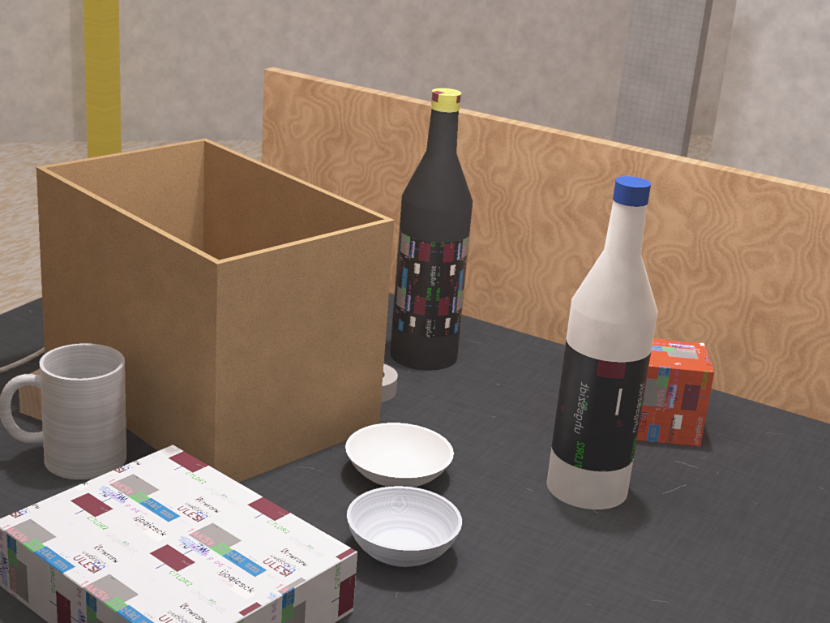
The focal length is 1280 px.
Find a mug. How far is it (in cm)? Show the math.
Location: (76, 410)
Edge pixels: (61, 347), (64, 477)
Size in pixels = √((64 − 61)² + (477 − 347)²) = 130 px
Physical size ≈ 11.8 cm
Depth = focal length × physical size / size in pixels = 1280 × 11.8 / 130 = 116.2 cm
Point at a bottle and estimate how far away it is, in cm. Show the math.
Location: (605, 363)
Edge pixels: (585, 508), (633, 176)
Size in pixels = √((633 − 585)² + (508 − 176)²) = 335 px
Physical size ≈ 30.6 cm
Depth = focal length × physical size / size in pixels = 1280 × 30.6 / 335 = 116.9 cm
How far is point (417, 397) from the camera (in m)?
1.34
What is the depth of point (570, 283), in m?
1.66
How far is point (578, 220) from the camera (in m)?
1.62
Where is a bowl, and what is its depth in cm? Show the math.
Location: (404, 525)
Edge pixels: (349, 526), (460, 526)
Size in pixels = 460 − 349 = 111 px
Physical size ≈ 9.3 cm
Depth = focal length × physical size / size in pixels = 1280 × 9.3 / 111 = 107.2 cm
